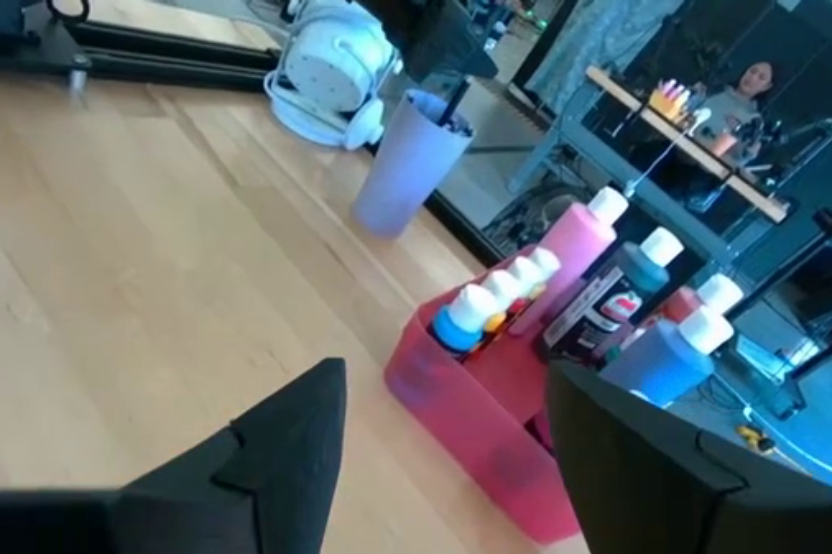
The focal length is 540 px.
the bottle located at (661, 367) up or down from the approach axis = down
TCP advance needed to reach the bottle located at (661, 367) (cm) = 23
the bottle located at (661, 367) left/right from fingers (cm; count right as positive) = 17
